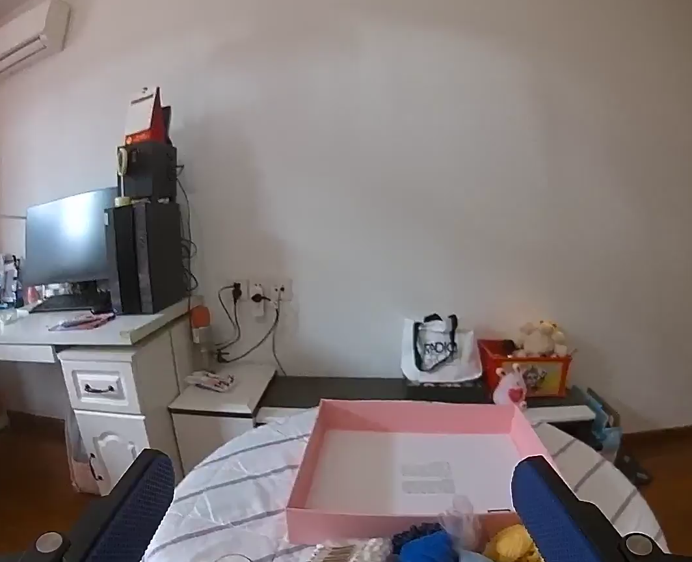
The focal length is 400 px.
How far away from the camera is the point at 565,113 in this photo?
5.061 ft

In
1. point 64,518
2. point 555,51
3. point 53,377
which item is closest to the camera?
point 64,518

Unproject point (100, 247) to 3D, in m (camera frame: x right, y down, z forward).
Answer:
(-1.045, -0.178, 1.517)

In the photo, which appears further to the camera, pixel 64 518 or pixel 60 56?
pixel 60 56

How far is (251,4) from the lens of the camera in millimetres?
1528

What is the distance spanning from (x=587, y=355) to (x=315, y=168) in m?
1.488

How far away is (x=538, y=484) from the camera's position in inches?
3.25

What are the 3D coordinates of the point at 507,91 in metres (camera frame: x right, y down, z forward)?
(0.692, -0.850, 1.544)

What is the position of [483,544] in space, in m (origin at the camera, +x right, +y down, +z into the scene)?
(0.122, 0.223, 0.283)

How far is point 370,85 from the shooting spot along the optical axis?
1.564 meters

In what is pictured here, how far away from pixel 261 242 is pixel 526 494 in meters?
1.626

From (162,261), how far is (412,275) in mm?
982

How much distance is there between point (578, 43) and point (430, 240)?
4.255 feet

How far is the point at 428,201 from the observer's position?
5.296ft

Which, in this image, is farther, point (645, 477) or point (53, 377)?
point (53, 377)

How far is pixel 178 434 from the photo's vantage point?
1344mm

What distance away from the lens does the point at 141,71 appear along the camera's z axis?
5.175 feet

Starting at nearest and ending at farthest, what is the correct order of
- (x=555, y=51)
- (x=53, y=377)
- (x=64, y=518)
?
(x=64, y=518), (x=555, y=51), (x=53, y=377)

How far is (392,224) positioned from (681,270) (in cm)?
156.0

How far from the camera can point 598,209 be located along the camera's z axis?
1587 millimetres

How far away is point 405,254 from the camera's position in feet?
5.387

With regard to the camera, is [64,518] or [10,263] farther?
[10,263]

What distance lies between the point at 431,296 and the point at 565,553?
1622 mm
